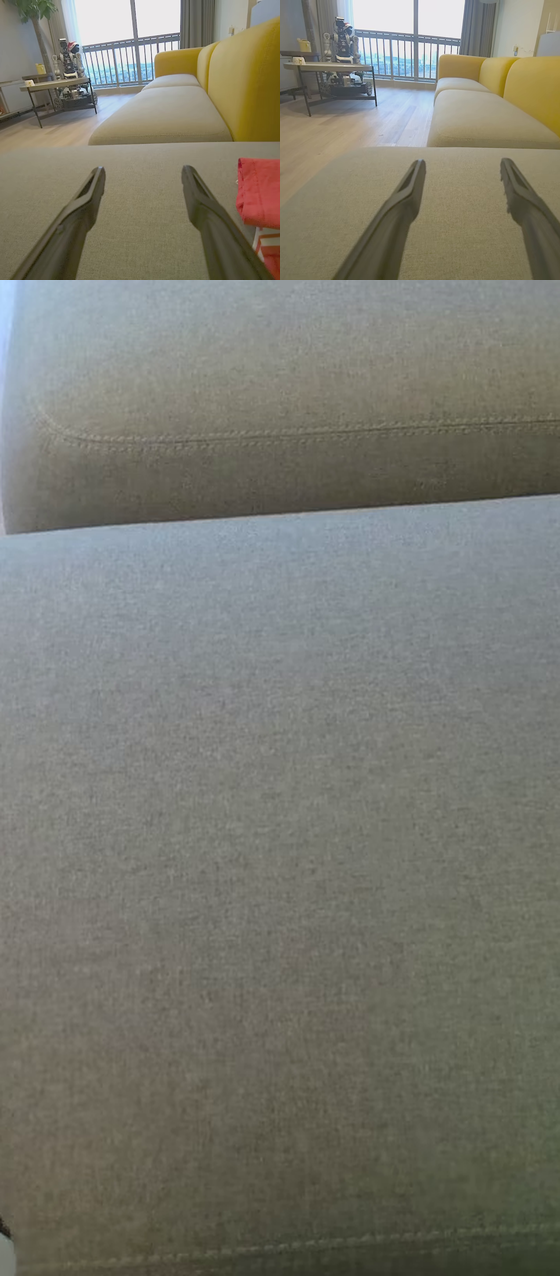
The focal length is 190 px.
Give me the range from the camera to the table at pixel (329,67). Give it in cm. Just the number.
195.7
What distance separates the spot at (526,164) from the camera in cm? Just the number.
40.7
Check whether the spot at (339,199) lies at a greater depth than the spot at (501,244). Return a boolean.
True
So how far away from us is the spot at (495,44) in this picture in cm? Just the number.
297.6
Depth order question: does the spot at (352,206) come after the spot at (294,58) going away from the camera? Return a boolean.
False
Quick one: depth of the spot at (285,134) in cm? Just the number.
159.8
